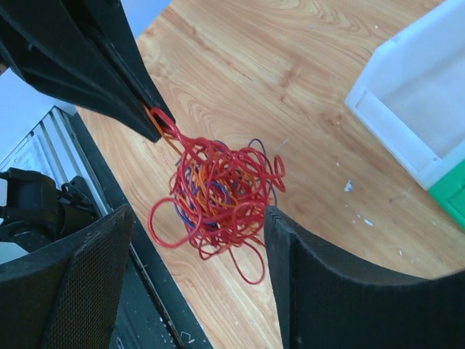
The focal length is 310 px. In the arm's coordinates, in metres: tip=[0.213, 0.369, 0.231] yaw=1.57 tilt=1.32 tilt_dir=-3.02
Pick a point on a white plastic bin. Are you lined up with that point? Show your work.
White plastic bin: at (435, 96)
Where the gripper would land, going straight down: (296, 269)
Offset right in the picture ≈ 0.164 m
Offset up in the picture ≈ 0.162 m
Picture right, in the arm's axes = (cos(yaw), sin(yaw)) = (cos(1.57), sin(1.57)) = (0.001, 1.000)
Picture up, in the arm's axes = (-sin(yaw), cos(yaw)) = (-1.000, 0.001)
Move = offset right * picture right + offset up * picture up = 0.164 * (0.001, 1.000) + 0.162 * (-1.000, 0.001) = (-0.162, 0.164) m
New position = tip + move = (0.213, 0.369) + (-0.162, 0.164) = (0.051, 0.533) m
Length of the move = sqrt((-0.162)^2 + 0.164^2) = 0.231 m
Lined up (within 0.02 m)? 0.231 >= 0.02, so no
